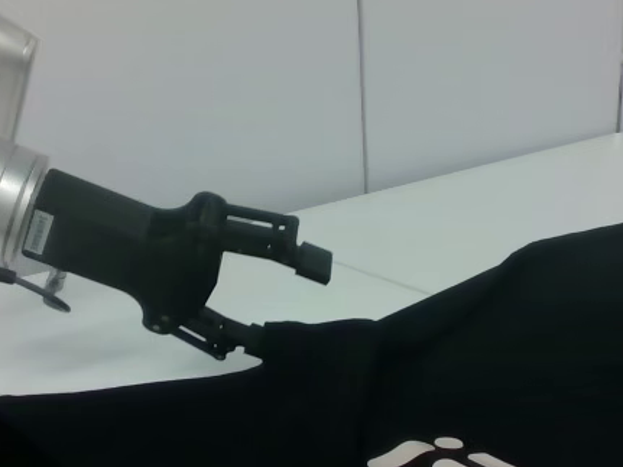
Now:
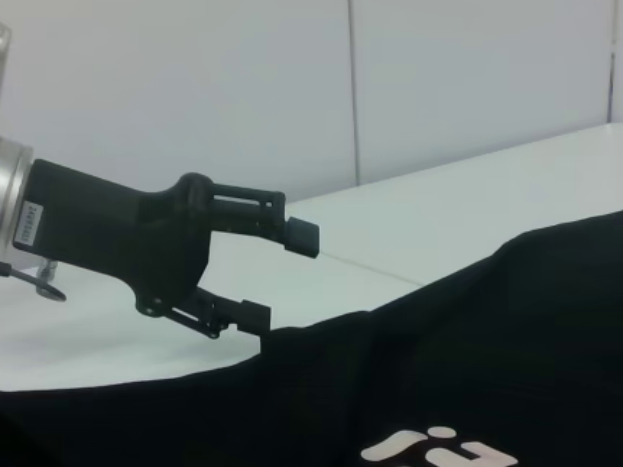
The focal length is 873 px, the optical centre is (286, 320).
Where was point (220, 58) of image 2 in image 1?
[229, 65]
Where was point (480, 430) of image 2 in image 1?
[488, 440]
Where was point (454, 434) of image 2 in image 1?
[461, 445]
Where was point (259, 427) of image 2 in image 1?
[265, 435]
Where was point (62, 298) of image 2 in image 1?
[67, 310]
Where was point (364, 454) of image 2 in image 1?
[371, 464]
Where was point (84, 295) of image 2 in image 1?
[91, 305]
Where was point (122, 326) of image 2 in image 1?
[129, 331]
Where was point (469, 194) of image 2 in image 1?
[476, 202]
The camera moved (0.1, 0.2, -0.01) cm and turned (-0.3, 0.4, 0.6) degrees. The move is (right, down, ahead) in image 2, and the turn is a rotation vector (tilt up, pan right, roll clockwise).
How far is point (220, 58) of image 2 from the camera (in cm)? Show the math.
In image 1: (229, 65)
Lens distortion: small
Without the rotation = (229, 65) rotated by (0.3, -0.4, -0.6) degrees = (220, 61)
Parallax in y = 61 − 58 = 3 px, too small to triangulate
Estimated depth ≈ 84.4 cm
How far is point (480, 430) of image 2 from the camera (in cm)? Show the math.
In image 1: (488, 440)
Lens distortion: small
Without the rotation = (488, 440) rotated by (0.3, -0.4, -0.6) degrees = (483, 433)
Parallax in x = 483 − 480 = 3 px, too small to triangulate
Estimated depth ≈ 42.5 cm
